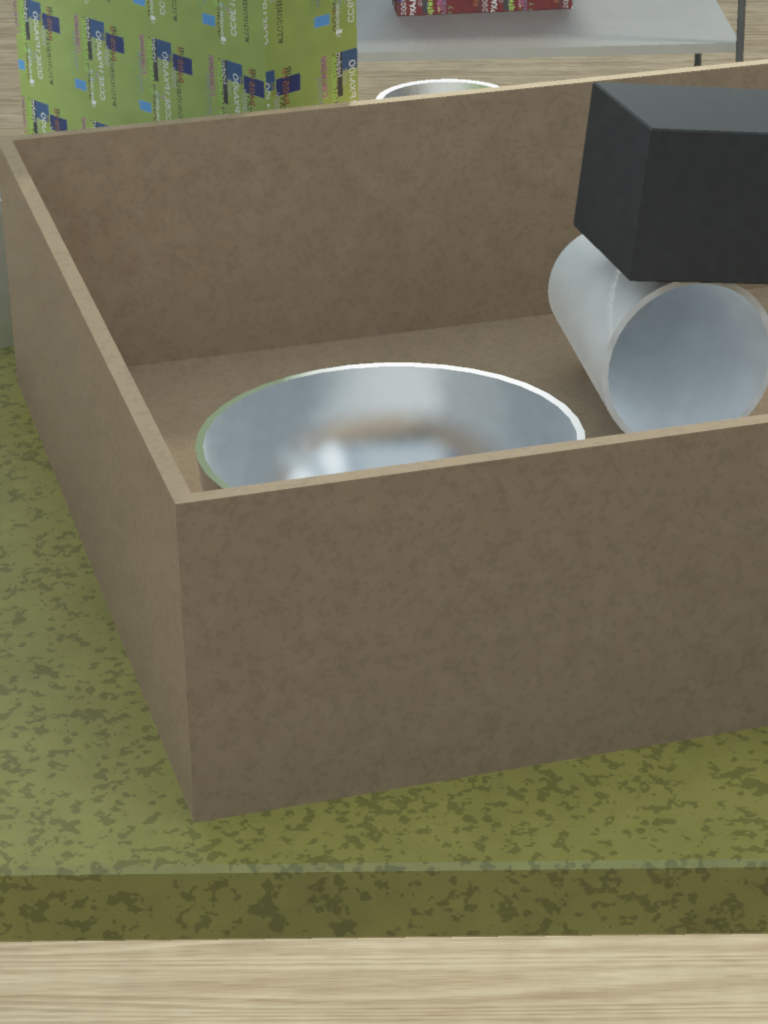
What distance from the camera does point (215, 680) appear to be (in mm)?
843

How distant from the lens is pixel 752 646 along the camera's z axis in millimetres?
897

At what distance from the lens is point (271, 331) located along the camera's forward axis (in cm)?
122.9

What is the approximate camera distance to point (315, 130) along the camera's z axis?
119.2 centimetres

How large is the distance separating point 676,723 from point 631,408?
0.263m

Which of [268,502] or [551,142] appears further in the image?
[551,142]

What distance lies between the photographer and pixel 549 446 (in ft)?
2.774

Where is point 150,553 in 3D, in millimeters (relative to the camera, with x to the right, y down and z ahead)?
(-80, 14, 877)

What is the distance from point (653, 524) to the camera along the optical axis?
0.864 metres

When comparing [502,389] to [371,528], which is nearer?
[371,528]

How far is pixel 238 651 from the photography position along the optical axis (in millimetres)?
840

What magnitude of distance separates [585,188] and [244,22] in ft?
0.609

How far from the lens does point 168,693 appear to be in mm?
881

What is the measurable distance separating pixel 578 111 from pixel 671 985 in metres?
0.943

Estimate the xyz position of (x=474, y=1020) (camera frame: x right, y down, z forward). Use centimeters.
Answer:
(6.9, 38.7, 193.8)

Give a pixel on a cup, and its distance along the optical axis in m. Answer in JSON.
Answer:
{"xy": [663, 345], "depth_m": 1.180}

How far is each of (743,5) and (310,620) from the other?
200.2 centimetres

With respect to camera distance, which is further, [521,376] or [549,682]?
[521,376]
